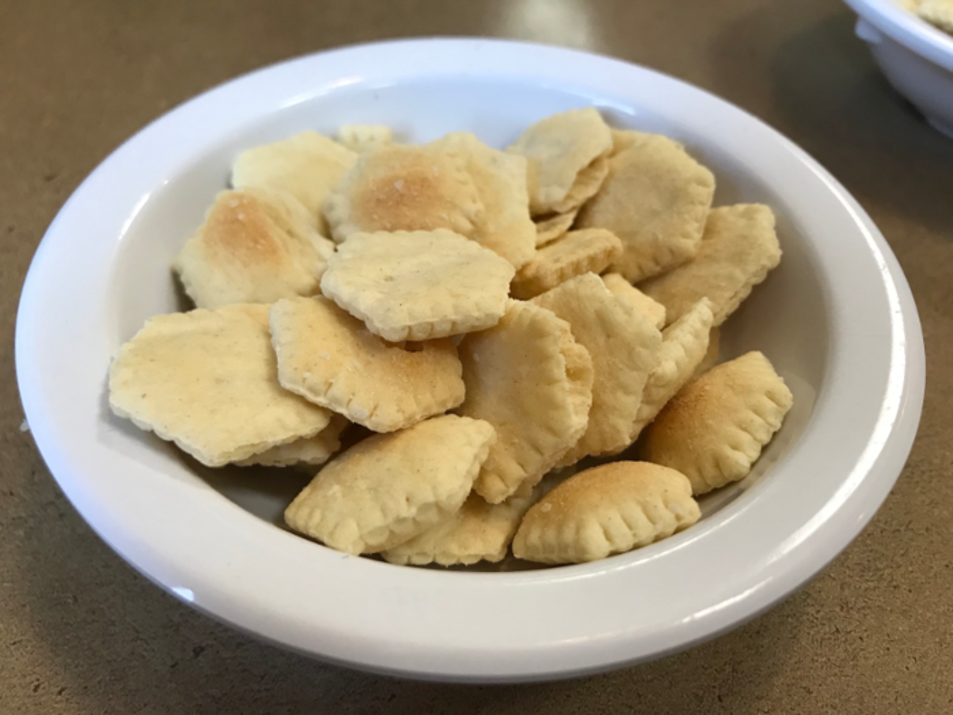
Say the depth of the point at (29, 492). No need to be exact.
144 mm
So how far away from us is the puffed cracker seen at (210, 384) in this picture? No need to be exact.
124 mm
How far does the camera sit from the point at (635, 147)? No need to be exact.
161 mm
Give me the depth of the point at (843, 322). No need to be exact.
133 mm
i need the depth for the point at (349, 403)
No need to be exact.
121 mm
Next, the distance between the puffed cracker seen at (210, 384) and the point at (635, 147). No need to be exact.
81 mm
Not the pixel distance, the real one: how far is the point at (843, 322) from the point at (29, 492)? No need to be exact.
121 mm
